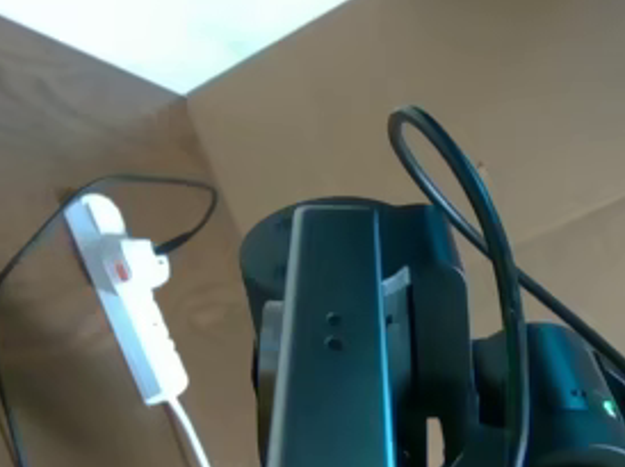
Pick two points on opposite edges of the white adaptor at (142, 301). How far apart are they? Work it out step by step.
Actual size ~ 20.7 cm
Opposite edges: (95, 195), (182, 390)
Size in the image = sqrt((182 - 95)**2 + (390 - 195)**2) = 214 px
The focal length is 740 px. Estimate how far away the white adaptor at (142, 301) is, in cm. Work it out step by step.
Distance from the camera = focal length * actual size / size in the image = 740 * 20.7 / 214 = 71.6 cm
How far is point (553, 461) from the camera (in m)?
0.24
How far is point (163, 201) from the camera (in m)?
0.92
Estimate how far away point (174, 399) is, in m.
0.75
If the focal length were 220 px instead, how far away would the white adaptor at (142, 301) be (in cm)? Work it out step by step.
Distance from the camera = focal length * actual size / size in the image = 220 * 20.7 / 214 = 21.3 cm
